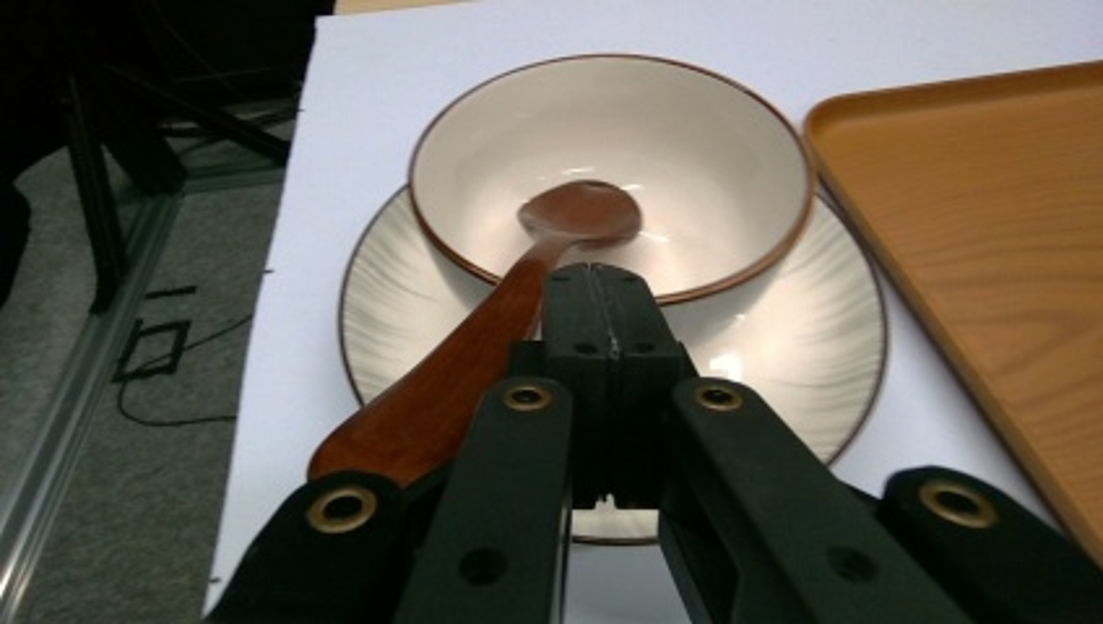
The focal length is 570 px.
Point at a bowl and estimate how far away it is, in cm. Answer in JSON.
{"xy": [646, 123], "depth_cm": 20.6}
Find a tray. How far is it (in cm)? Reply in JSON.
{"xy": [958, 162], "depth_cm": 26.3}
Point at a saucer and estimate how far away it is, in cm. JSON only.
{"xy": [797, 347], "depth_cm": 19.5}
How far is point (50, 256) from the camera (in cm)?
117.3
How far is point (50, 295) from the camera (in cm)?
110.6
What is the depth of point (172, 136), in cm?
137.5
